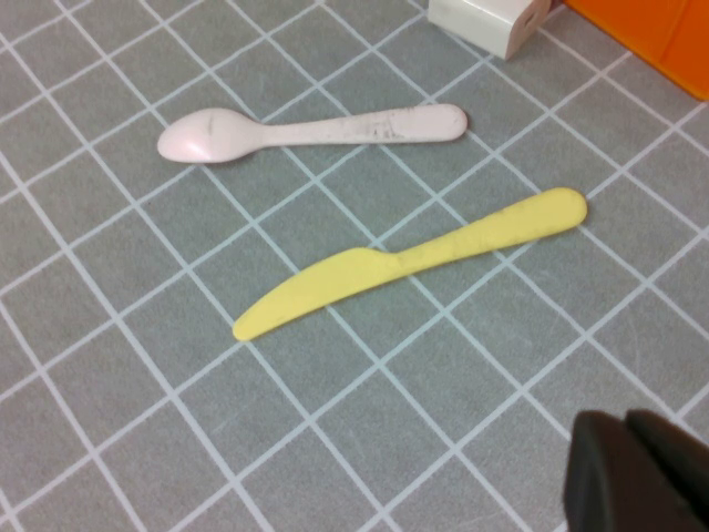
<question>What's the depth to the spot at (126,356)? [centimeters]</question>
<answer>It's 31.2 centimeters away.</answer>
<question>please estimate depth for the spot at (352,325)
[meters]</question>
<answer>The depth is 0.312 meters.</answer>
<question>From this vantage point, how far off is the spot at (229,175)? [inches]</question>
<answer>About 13.9 inches from the camera.</answer>
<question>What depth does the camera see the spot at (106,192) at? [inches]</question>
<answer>Roughly 13.9 inches from the viewpoint.</answer>
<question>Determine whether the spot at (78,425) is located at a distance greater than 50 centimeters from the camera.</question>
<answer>no</answer>
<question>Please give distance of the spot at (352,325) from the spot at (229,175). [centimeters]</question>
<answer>roughly 10.8 centimeters</answer>
